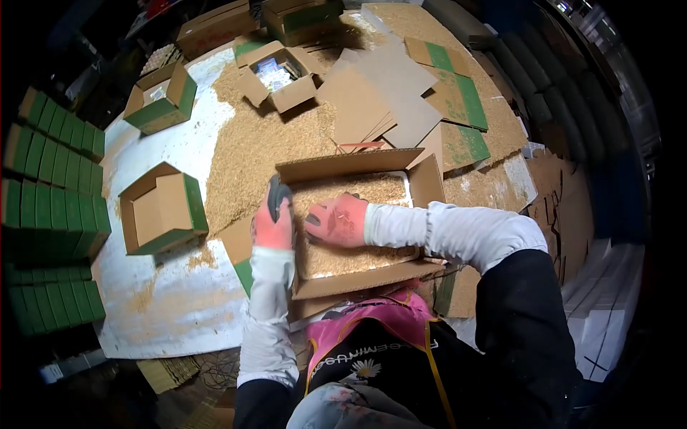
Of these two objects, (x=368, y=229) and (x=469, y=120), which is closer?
(x=368, y=229)

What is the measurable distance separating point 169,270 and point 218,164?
1.385 feet

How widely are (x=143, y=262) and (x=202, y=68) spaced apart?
0.90 meters

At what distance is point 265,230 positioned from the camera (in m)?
0.27

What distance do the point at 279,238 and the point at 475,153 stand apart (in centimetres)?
66.4

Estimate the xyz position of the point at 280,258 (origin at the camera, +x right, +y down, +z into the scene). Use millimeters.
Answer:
(-68, 59, 269)

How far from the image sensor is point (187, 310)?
57.8 cm

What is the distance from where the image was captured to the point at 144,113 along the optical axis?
21.06 inches

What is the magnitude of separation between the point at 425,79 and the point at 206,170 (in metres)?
0.80

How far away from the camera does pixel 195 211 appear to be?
0.57 meters

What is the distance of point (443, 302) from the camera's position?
1099 millimetres

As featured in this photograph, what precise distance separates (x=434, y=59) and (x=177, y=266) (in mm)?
1216

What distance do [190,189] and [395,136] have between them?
0.64 metres

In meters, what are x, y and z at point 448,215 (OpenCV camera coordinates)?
(0.156, 0.007, 0.272)

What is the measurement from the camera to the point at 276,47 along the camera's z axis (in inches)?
22.43

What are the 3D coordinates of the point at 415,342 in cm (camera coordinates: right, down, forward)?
(9.9, 16.0, 22.0)

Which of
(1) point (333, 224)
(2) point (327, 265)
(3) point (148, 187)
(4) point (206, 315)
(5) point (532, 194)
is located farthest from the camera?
(5) point (532, 194)

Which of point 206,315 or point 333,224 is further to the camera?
point 206,315

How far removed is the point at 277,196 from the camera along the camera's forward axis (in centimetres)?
30.0

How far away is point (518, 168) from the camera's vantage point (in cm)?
69.4

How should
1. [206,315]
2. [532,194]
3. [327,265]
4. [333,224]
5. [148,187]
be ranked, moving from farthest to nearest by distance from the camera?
[532,194] > [206,315] > [148,187] > [327,265] > [333,224]

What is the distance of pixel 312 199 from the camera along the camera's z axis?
40.7cm

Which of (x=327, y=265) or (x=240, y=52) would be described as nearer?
(x=327, y=265)
